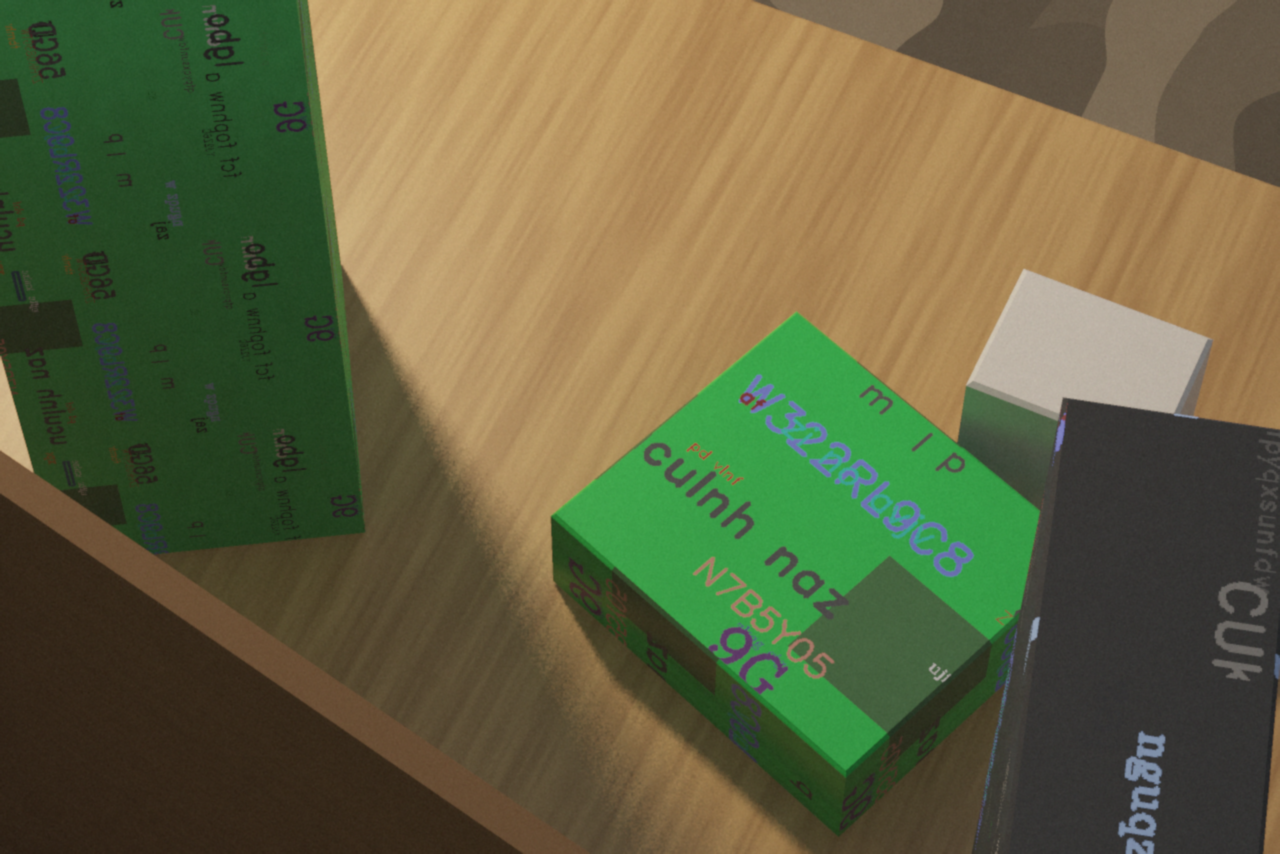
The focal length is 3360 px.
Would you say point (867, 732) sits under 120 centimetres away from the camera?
yes
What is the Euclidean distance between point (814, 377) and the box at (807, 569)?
It's about 4.5 centimetres.
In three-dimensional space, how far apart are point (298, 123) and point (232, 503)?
It's about 12.4 centimetres.
